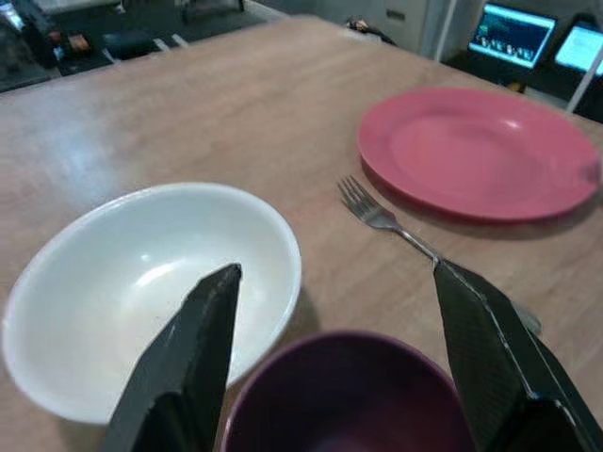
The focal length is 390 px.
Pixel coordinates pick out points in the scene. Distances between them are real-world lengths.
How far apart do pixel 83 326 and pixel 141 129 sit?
10.45 inches

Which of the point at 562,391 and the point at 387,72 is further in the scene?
the point at 387,72

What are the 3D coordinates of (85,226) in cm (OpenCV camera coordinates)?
(-14.2, 0.2, 24.4)

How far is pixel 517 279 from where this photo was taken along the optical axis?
26.5 cm

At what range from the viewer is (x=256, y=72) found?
0.523 metres

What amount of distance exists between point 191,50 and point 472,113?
1.383 feet

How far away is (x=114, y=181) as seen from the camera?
1.170 ft

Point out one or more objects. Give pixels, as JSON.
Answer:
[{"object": "cup", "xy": [350, 396]}]

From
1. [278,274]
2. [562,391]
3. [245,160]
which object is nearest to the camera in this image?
[562,391]

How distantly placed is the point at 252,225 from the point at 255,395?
0.415 feet

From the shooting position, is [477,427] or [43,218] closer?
[477,427]

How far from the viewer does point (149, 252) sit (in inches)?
10.33

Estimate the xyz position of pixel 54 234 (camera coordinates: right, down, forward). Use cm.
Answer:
(-20.4, 0.9, 30.6)

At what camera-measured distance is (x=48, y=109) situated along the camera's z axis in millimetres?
458

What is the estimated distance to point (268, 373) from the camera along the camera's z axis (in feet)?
0.513

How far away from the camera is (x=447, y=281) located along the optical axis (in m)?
0.098

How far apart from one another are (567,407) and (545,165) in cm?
34.1

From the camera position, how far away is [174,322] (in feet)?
0.263
